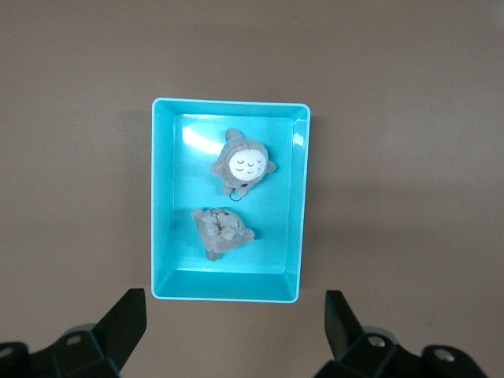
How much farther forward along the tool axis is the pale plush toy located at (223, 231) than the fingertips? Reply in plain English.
In the gripper's forward direction, the gap from the tips to the pale plush toy located at (223, 231) measures 33.7 cm.
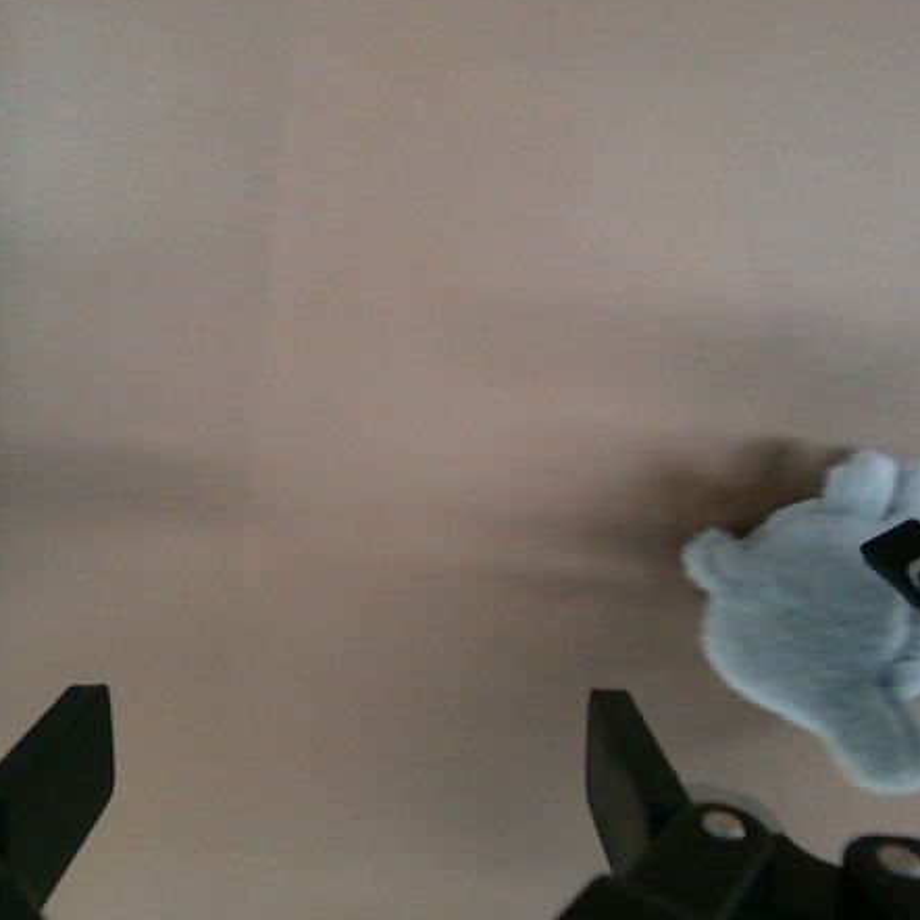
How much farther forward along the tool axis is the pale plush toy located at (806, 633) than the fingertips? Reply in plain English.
In the gripper's forward direction, the gap from the tips to the pale plush toy located at (806, 633) measures 12.7 cm.
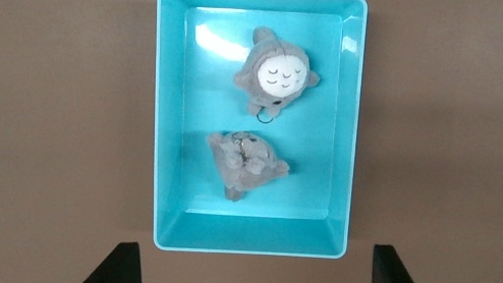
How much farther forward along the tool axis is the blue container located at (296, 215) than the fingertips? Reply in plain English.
In the gripper's forward direction, the gap from the tips to the blue container located at (296, 215) measures 41.9 cm.
